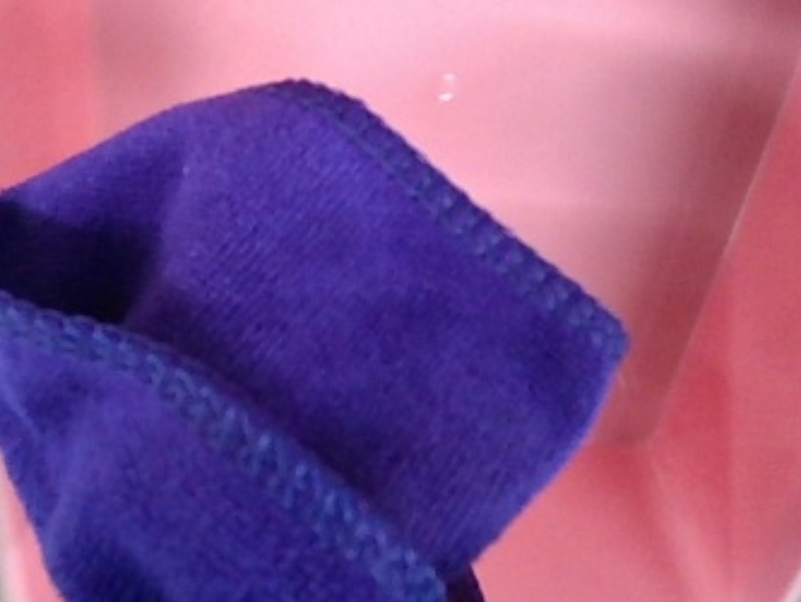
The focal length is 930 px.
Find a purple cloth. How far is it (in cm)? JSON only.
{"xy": [277, 379], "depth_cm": 11.3}
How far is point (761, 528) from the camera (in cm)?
29.4
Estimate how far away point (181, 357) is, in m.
0.110
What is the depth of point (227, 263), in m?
0.116
